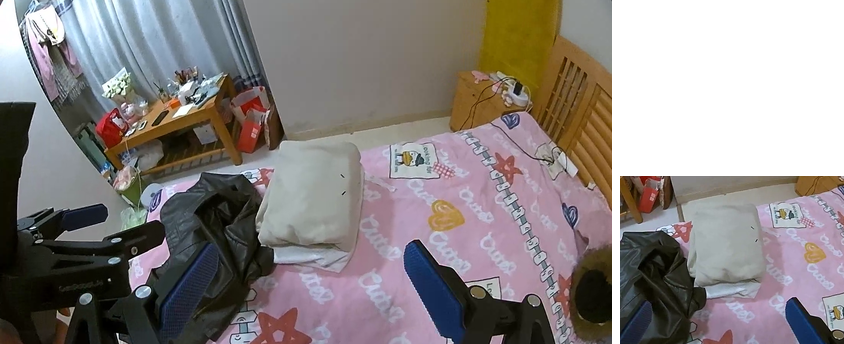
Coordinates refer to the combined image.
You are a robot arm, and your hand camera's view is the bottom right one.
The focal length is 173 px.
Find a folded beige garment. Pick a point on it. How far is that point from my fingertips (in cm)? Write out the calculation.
Where the fingertips would meet: pixel (719, 298), depth ≈ 13.1 cm
Folded beige garment: pixel (726, 244), depth ≈ 58.1 cm
Forward = object depth - fingertip depth = 58.1 - 13.1 = 45.0 cm
Right of the fingertips ≈ 2.4 cm
Down from the fingertips ≈ -6.5 cm
Straight-line distance = √(forward² + right² + down²) = √(45.0² + 2.4² + (-6.5)²) = 45.5 cm
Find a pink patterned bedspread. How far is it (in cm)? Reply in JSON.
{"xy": [773, 291], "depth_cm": 64.2}
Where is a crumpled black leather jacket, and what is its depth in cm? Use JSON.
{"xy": [652, 280], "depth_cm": 50.8}
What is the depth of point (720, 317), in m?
0.587
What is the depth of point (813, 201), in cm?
89.7
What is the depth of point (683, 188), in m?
1.437
